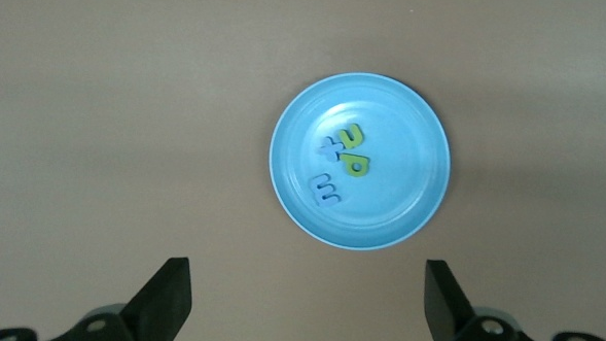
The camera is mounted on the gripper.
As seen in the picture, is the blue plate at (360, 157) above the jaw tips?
Yes

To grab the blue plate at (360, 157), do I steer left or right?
Right

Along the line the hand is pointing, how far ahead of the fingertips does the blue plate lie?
~297mm

